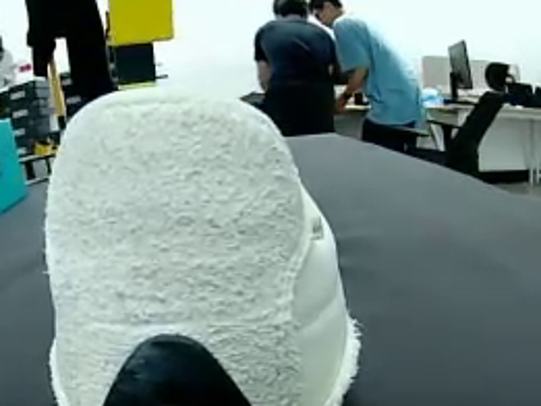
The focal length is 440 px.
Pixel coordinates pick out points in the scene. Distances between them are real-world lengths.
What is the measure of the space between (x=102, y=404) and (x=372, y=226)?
0.309m

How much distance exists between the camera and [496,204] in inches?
16.19

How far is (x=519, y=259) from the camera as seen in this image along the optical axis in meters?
0.278

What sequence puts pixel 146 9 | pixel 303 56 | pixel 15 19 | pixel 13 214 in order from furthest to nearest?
pixel 15 19 → pixel 303 56 → pixel 13 214 → pixel 146 9

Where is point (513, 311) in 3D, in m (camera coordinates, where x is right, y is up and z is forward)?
(0.136, -0.053, 0.211)

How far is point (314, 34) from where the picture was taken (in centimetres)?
217.0

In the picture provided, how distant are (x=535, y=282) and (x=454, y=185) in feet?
0.858

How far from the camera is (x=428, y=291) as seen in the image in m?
0.244

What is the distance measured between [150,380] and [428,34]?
3.808 metres

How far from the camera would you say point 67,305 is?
86 mm

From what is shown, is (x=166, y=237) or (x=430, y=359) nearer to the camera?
(x=166, y=237)

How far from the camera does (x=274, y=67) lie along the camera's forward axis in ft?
7.167

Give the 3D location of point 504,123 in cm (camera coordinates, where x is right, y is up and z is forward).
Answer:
(212.2, 80.3, 354.1)

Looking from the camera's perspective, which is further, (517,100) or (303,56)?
(517,100)

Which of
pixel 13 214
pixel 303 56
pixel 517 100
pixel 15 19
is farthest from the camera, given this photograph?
pixel 517 100

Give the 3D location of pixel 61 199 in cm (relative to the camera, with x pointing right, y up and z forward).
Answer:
(-4.4, 0.2, 8.6)

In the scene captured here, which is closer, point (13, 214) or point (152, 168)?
point (152, 168)

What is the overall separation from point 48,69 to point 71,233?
230.9 centimetres

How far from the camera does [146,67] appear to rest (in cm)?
13.9

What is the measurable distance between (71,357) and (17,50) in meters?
3.634

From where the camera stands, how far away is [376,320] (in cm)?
21.6

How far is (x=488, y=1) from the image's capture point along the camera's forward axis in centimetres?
329.1
